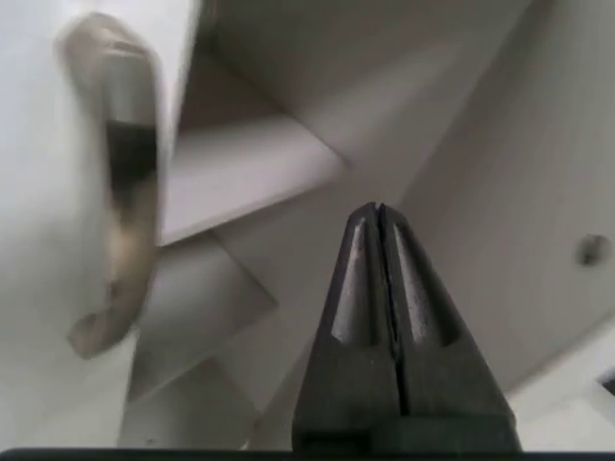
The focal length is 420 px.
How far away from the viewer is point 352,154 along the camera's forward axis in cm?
33.7

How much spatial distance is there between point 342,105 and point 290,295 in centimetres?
21.6

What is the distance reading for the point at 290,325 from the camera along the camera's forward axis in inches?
18.60

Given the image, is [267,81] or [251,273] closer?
[267,81]

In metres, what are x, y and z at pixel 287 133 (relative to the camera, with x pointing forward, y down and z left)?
(0.351, -0.080, 0.016)

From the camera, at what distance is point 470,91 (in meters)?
0.27

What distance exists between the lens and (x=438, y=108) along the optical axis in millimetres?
281

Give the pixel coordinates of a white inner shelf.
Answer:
[242, 167]

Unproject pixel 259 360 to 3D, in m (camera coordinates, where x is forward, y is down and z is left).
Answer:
(0.541, 0.167, 0.062)

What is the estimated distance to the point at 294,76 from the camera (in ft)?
1.13

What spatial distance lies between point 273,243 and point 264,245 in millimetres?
15

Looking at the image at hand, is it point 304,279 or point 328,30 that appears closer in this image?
point 328,30

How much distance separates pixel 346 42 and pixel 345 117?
54mm

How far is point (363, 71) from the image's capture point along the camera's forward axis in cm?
30.7

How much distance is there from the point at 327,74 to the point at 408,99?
71mm

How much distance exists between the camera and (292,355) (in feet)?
1.61

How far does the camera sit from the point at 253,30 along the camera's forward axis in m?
0.35
